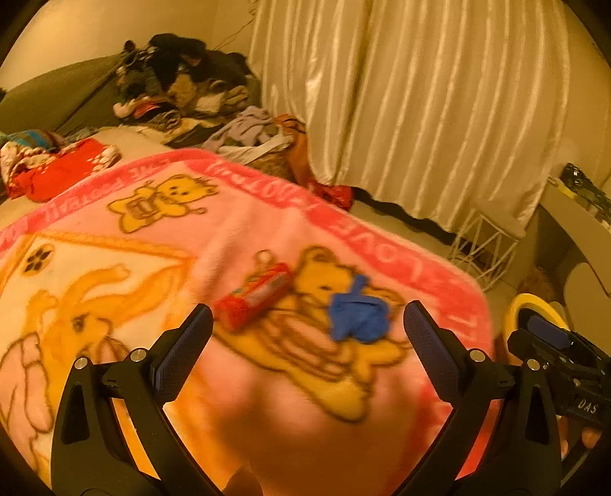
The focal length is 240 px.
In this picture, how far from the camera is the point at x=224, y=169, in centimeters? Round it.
Somewhere near 49 cm.

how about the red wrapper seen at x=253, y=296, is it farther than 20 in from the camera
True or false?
false

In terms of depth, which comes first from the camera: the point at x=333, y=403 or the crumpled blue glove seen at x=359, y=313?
I'd say the point at x=333, y=403.

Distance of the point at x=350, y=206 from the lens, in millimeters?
Its depth is about 1530 mm.

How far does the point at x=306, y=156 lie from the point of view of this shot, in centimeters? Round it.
138 cm, roughly.

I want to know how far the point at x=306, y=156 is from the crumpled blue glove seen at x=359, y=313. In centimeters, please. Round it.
I get 130 cm.

